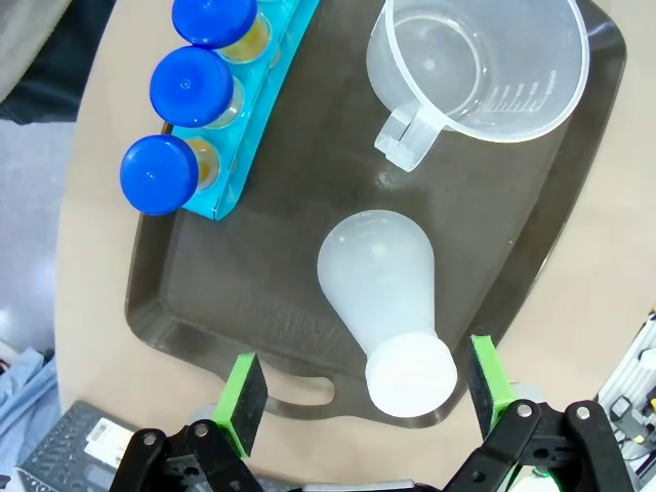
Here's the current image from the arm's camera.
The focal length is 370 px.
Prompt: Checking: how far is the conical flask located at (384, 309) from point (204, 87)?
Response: About 0.123 m

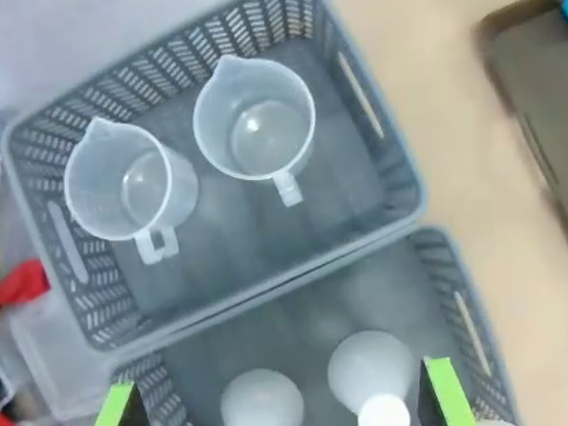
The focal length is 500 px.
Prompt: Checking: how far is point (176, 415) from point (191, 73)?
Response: About 0.339 m

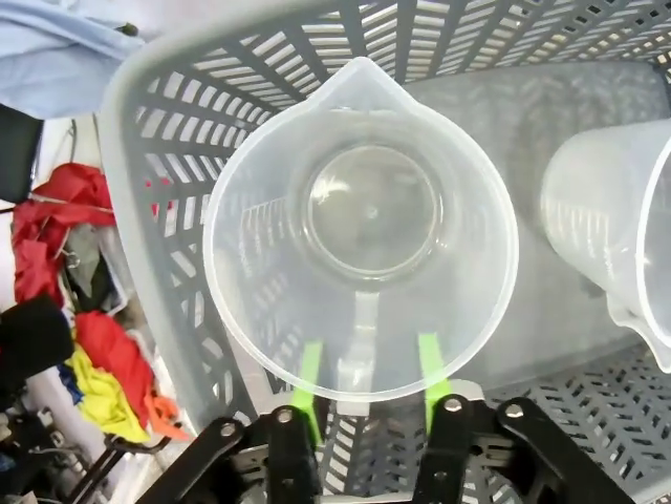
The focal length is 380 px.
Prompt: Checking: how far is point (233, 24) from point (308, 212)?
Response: About 0.115 m

